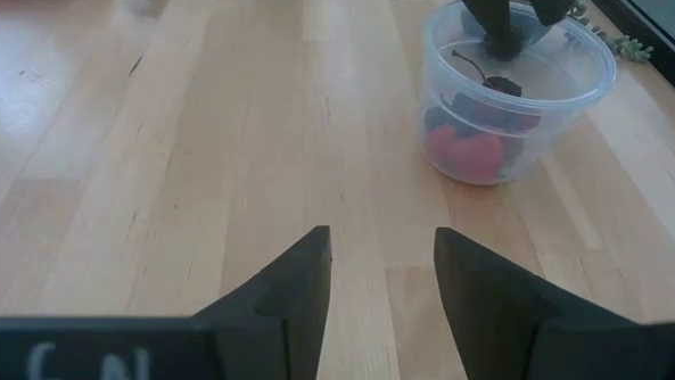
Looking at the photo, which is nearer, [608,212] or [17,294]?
[17,294]

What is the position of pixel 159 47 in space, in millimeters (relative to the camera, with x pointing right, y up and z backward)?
(-158, 127, -336)

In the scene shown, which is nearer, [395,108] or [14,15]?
[395,108]

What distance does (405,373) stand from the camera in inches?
7.03

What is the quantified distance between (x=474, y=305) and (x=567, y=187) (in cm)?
21.6

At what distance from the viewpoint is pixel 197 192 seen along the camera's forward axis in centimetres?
24.1

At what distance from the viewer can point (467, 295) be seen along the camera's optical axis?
0.083 meters

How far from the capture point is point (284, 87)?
0.308 m

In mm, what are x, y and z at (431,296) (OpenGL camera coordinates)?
(52, -58, -203)

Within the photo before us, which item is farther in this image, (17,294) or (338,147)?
(338,147)

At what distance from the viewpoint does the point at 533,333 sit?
5.9cm

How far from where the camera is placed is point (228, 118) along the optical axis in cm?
28.3

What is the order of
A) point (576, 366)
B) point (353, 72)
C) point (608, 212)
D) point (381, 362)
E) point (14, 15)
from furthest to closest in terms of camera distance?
point (14, 15) > point (353, 72) > point (608, 212) > point (381, 362) > point (576, 366)

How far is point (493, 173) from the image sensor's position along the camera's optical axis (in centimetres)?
23.6

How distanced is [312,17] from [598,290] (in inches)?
13.08

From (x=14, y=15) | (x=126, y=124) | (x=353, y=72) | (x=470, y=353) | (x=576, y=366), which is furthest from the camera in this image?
(x=14, y=15)

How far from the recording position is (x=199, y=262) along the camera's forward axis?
8.35 inches

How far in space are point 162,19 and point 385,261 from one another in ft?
1.053

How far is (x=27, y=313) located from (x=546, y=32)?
34.1 cm

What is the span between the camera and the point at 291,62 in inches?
12.96

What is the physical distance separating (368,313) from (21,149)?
259mm

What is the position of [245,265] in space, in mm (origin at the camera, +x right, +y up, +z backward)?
(-52, -43, -211)

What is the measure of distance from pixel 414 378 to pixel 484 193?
0.127 meters
